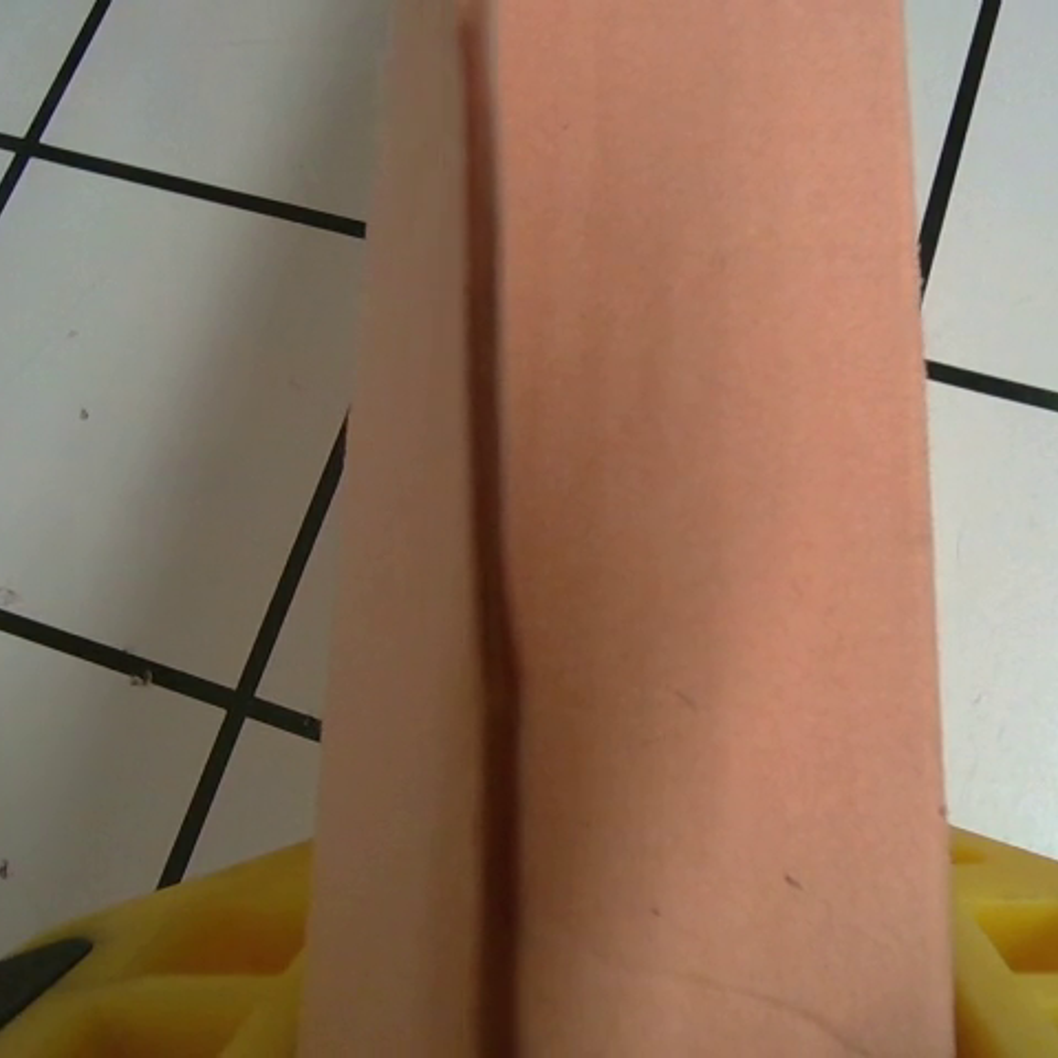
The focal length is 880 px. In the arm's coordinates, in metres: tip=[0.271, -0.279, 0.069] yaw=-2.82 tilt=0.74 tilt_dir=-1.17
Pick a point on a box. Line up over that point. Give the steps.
Box: pixel (684, 554)
Going straight down, the gripper lands at: (648, 851)
Error right in the picture ≈ 0.005 m
Error up in the picture ≈ 0.022 m
Picture right, in the arm's axes = (cos(yaw), sin(yaw)) = (cos(-2.82), sin(-2.82)) = (-0.949, -0.316)
Picture up, in the arm's axes = (-sin(yaw), cos(yaw)) = (0.316, -0.949)
Move = error right × picture right + error up × picture up = 0.005 × (-0.949, -0.316) + 0.022 × (0.316, -0.949) = (0.002, -0.022) m
Goal = tip + move = (0.271, -0.279) + (0.002, -0.022) = (0.273, -0.301) m
Length of the move = √(0.002² + (-0.022)²) = 0.022 m
Lined up before the move (within 0.02 m)? 0.022 ≥ 0.02, so no
